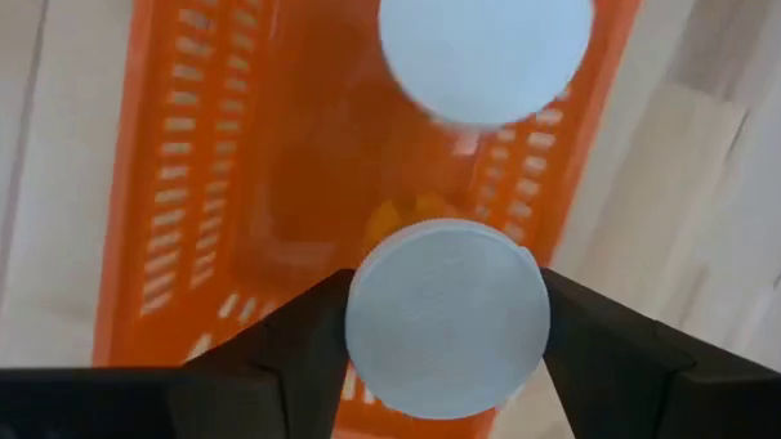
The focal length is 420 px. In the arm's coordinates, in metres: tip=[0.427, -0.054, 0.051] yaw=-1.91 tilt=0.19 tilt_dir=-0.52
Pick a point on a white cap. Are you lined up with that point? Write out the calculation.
White cap: pixel (449, 314)
Where the gripper would land: (443, 284)
Gap right in the picture ~ -0.001 m
Gap up in the picture ~ 0.001 m
Picture right, in the arm's axes = (cos(yaw), sin(yaw)) = (cos(-1.91), sin(-1.91)) = (-0.333, -0.943)
Picture up, in the arm's axes = (-sin(yaw), cos(yaw)) = (0.943, -0.333)
Move = gap right * picture right + gap up * picture up = -0.001 * (-0.333, -0.943) + 0.001 * (0.943, -0.333) = (0.001, 0.001) m
Goal = tip + move = (0.427, -0.054) + (0.001, 0.001) = (0.428, -0.053) m
Length of the move = sqrt(0.001**2 + 0.001**2) = 0.001 m
Lined up (within 0.02 m)? 0.001 < 0.02, so yes
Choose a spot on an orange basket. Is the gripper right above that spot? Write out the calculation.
Orange basket: pixel (282, 152)
Where the gripper would land: (443, 284)
Gap right in the picture ~ -0.054 m
Gap up in the picture ~ 0.032 m
Picture right, in the arm's axes = (cos(yaw), sin(yaw)) = (cos(-1.91), sin(-1.91)) = (-0.333, -0.943)
Picture up, in the arm's axes = (-sin(yaw), cos(yaw)) = (0.943, -0.333)
Move = gap right * picture right + gap up * picture up = -0.054 * (-0.333, -0.943) + 0.032 * (0.943, -0.333) = (0.048, 0.040) m
Goal = tip + move = (0.427, -0.054) + (0.048, 0.040) = (0.475, -0.014) m
Length of the move = sqrt(0.048**2 + 0.040**2) = 0.062 m
Lined up (within 0.02 m)? 0.062 >= 0.02, so no
